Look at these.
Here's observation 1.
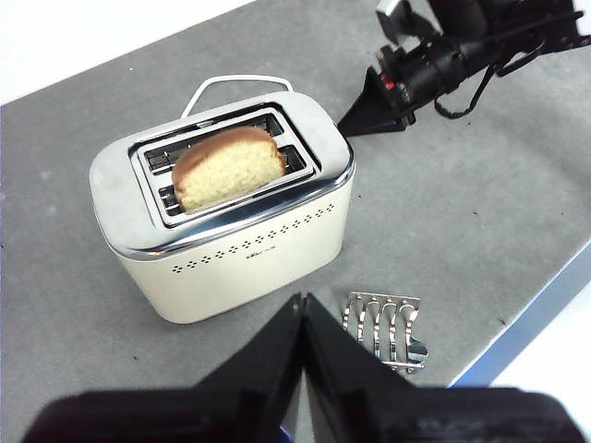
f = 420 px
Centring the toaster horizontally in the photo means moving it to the right.
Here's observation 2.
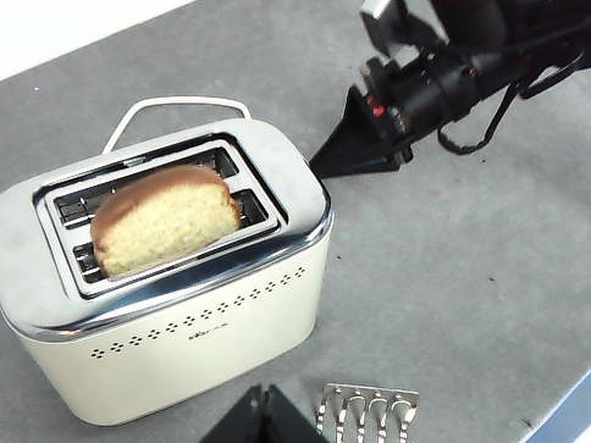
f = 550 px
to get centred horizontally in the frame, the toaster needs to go right.
